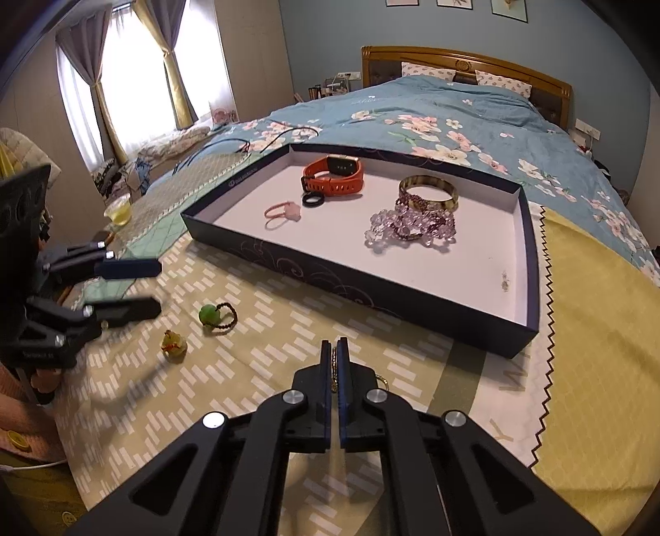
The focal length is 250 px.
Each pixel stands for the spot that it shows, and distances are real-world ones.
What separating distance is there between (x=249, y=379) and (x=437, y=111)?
1.009 m

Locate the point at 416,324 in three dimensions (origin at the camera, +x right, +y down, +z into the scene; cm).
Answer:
(5.1, 2.4, 14.6)

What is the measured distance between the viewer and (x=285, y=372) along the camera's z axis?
0.136 meters

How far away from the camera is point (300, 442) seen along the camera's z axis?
0.064 meters

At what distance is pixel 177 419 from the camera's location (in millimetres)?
117

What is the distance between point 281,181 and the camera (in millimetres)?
290

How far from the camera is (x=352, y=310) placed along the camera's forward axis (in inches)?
6.26

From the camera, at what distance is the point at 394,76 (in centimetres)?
153.8

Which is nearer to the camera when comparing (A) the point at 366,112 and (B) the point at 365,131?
(B) the point at 365,131

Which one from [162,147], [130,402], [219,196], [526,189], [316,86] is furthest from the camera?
[316,86]

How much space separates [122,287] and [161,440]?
178mm

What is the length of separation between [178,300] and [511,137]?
1151 mm

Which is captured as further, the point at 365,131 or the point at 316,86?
the point at 316,86

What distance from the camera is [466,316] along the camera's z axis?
0.117 m

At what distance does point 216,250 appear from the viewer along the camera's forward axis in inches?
8.57

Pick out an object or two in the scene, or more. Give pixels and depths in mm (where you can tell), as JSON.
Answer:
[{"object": "gold bangle", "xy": [429, 191]}, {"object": "yellow trinket", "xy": [173, 342], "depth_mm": 143}, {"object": "green-bead hair tie", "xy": [217, 315]}, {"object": "dark box lid", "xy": [354, 284], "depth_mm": 147}, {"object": "orange watch", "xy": [334, 173]}, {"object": "pink hair tie", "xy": [280, 212]}]

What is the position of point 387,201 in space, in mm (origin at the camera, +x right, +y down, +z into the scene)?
(55, -81, 233)

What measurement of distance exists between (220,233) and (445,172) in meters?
0.233
